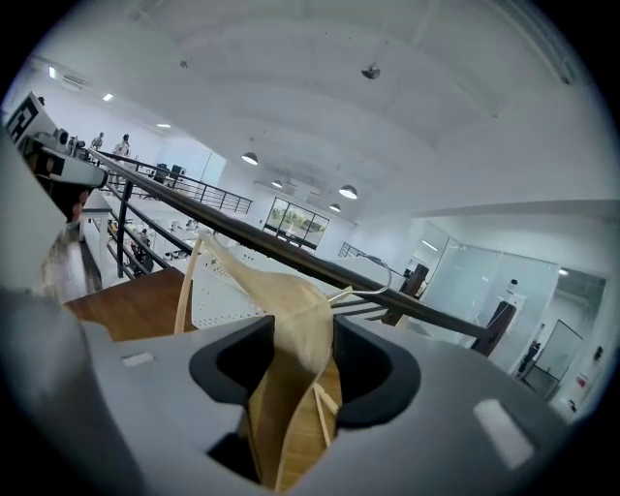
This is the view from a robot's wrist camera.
> Which has the lower depth value, the surface at (439, 197) or the surface at (370, 119)? Tell me briefly.
Closer: the surface at (439, 197)
> Please tell me the depth of the surface at (293, 269) as seen from the camera. In feet, please. Answer in a sentence.
Its depth is about 2ft.
> Camera-to-surface at (392, 140) range? In feet, please. Tell me briefly.
Roughly 9ft from the viewpoint.
